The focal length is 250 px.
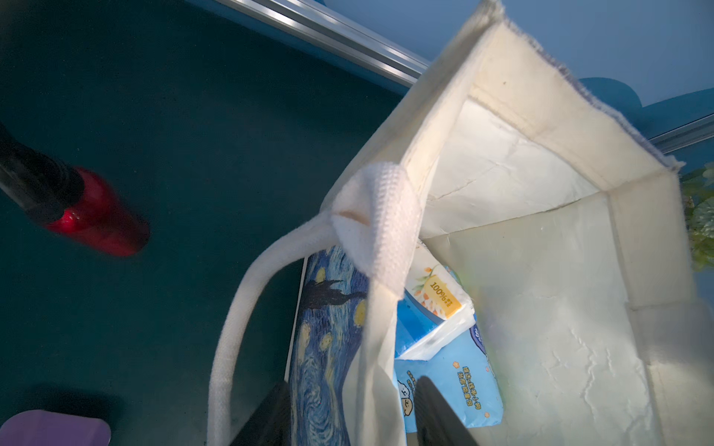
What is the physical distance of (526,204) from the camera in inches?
7.75

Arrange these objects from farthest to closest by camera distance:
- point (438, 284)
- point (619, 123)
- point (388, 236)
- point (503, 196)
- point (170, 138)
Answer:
point (170, 138) > point (503, 196) > point (438, 284) > point (619, 123) > point (388, 236)

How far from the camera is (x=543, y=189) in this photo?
17.2 centimetres

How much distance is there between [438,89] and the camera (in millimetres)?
90

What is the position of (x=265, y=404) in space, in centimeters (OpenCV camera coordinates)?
(-2.6, 4.6, 7.4)

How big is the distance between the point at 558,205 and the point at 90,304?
1.383ft

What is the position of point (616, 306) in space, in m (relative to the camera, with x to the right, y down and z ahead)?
(0.187, 0.045, 0.176)

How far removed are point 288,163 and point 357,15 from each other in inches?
8.43

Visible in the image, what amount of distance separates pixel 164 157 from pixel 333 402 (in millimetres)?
314

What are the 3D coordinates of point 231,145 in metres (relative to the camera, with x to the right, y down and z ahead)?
(-0.155, -0.110, 0.317)

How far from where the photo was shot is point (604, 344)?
18.5 cm

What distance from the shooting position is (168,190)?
0.923ft

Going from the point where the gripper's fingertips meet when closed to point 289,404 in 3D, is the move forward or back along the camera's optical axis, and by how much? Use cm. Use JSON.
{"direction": "back", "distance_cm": 1.7}

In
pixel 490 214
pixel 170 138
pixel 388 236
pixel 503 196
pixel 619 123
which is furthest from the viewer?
pixel 170 138

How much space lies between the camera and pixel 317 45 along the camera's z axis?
1.148ft

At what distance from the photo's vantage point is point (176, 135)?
29.4 cm

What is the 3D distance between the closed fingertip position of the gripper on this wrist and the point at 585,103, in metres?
0.15

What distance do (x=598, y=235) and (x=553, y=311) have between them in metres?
0.07

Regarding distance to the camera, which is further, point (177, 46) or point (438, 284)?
point (177, 46)

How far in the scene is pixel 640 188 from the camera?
0.15 m

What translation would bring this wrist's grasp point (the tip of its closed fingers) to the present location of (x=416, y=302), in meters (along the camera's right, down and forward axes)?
(0.043, -0.009, 0.076)

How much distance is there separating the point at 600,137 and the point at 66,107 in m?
0.45

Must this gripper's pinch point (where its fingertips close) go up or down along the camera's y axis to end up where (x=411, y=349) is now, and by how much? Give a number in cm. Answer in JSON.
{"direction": "down", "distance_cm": 2.3}

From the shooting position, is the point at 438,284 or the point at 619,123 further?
the point at 438,284

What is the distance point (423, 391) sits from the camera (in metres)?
0.08

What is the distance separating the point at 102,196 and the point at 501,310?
0.35 m

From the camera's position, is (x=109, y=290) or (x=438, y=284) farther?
(x=109, y=290)
